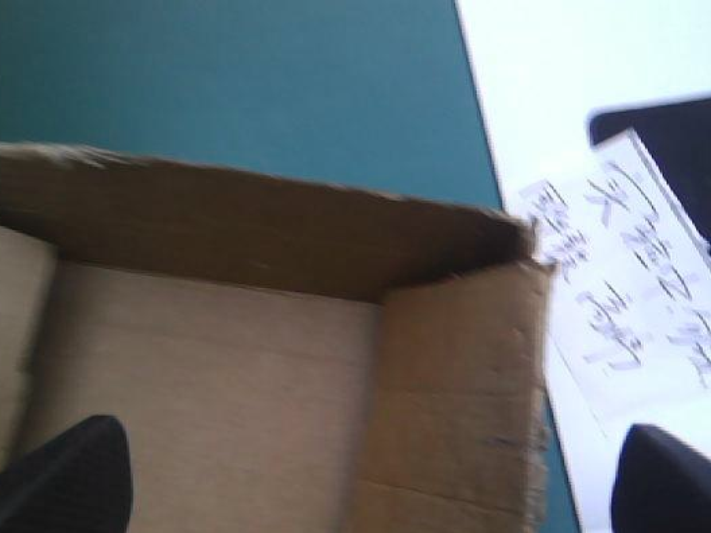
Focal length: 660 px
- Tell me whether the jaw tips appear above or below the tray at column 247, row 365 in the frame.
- Below.
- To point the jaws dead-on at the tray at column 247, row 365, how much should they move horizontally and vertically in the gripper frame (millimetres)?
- Left 59 mm and down 73 mm.
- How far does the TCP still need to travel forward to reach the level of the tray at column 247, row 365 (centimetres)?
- 18.3 cm.
